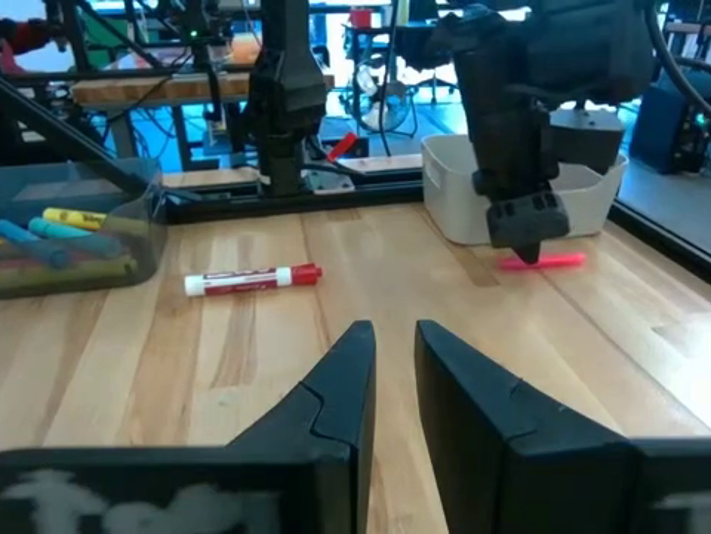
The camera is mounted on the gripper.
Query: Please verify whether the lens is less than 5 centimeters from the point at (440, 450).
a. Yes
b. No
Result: b. No
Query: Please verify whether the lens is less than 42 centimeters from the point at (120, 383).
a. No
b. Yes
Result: b. Yes
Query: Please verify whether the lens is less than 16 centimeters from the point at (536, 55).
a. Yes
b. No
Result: b. No
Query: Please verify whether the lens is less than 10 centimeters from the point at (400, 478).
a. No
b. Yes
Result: a. No
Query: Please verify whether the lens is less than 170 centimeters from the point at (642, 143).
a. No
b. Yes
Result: a. No
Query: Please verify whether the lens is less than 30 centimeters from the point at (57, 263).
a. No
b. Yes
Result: a. No
